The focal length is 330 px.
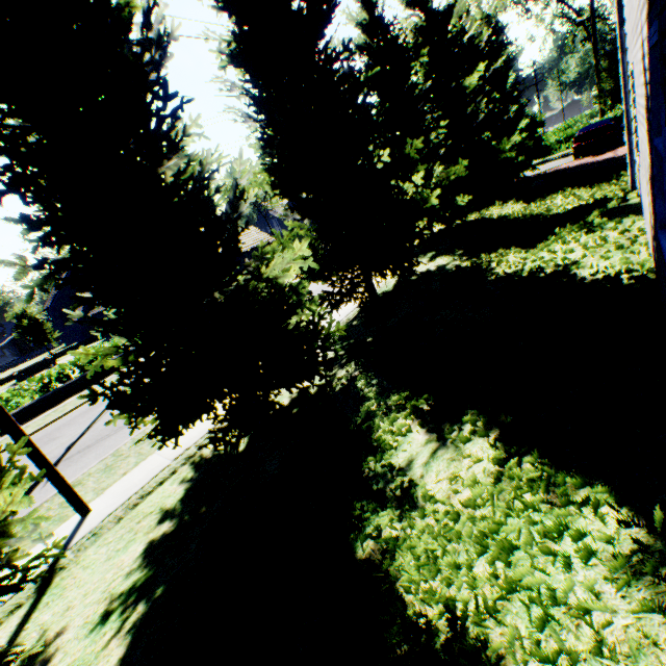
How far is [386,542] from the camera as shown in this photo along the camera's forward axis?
9.50 ft

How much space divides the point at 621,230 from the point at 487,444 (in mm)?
5273

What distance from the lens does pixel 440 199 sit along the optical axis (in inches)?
516

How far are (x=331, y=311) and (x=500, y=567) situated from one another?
8.63 metres

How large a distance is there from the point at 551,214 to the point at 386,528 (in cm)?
1043

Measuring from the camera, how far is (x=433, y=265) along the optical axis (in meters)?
11.0

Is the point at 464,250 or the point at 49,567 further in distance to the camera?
the point at 464,250

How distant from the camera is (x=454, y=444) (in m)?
3.27

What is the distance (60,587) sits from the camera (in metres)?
5.52

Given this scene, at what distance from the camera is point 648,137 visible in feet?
11.0

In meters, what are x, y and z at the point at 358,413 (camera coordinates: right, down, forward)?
(0.41, 1.30, 5.37)

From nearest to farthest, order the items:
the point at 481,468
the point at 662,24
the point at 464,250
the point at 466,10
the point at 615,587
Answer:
the point at 615,587 < the point at 662,24 < the point at 481,468 < the point at 464,250 < the point at 466,10

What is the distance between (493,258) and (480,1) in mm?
24589

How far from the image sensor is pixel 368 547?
3057mm

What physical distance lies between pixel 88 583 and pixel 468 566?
6.30 metres

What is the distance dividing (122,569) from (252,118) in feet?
34.9

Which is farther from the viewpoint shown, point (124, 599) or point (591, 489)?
point (124, 599)

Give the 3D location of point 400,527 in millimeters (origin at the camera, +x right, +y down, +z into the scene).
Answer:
(607, 1756, 3014)

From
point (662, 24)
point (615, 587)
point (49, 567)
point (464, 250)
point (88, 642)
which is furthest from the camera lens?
point (464, 250)

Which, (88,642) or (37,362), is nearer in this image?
(88,642)

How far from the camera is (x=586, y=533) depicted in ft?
6.00

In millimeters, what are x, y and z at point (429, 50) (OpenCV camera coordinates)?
(4560, -13383, 15773)

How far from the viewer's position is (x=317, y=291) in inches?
752
